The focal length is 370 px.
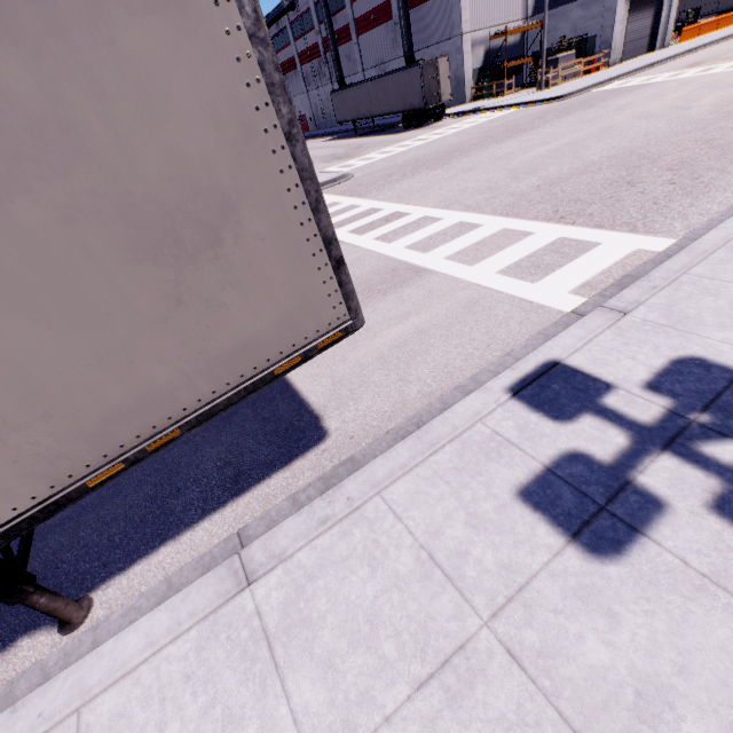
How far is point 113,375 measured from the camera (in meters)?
2.44

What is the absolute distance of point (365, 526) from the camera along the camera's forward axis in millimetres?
3068

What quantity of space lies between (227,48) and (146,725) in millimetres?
4127

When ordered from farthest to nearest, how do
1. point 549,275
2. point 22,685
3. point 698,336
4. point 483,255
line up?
point 483,255 > point 549,275 > point 698,336 > point 22,685

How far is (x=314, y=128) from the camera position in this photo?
5778 cm

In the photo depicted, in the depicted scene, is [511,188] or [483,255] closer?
[483,255]

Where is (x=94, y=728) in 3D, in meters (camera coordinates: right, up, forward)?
(-1.77, -2.35, 2.38)

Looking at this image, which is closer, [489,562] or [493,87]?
[489,562]

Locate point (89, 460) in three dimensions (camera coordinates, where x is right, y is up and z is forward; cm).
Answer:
(-195, -66, 258)

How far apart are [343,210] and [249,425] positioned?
1048cm

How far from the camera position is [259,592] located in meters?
2.83

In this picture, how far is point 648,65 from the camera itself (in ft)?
85.5

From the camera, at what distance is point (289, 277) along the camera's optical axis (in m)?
2.80

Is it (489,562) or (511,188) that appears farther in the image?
(511,188)

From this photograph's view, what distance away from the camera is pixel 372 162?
20484 mm

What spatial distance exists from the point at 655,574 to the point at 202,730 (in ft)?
9.88

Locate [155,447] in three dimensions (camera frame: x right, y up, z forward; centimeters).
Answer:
(-159, -61, 276)

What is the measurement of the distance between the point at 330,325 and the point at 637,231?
6.72 m

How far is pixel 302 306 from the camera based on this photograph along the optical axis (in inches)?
117

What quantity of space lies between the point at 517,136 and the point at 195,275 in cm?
1917

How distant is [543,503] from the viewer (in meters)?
2.89

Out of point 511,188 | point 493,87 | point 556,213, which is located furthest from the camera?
point 493,87

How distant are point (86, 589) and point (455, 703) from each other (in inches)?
137
